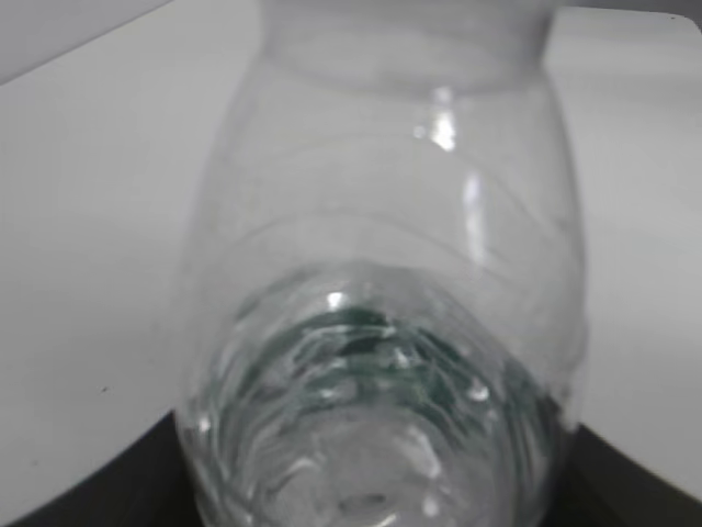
1. For this photo, is pixel (161,436) or the bottle at (383,307) closer to the camera? Tell me briefly.
Pixel (161,436) is the nearer one.
2. How far is it from the bottle at (383,307) over to pixel (2,286)? Tell me briefly.
My estimate is 18.1cm.
3. How far back from the lens is pixel (42,334)? Tell me briefly.
It's about 23.5cm away.
4. 37cm: is pixel (575,36) farther than that from the camera? Answer yes or no.
yes
5. distance pixel (575,36) and pixel (242,223)
Tell me briefly.
About 43.0cm apart.
6. Is the distance from the camera to pixel (644,490) greater than the distance to pixel (2,286)? Answer yes or no.
no
7. Work out how far pixel (242,223) is from the camera's viewpoint. Tell me briefly.
29.3cm.
8. Please report the distance between the lens and pixel (415,251). Tell me briefly.
I'd say 27.5cm.
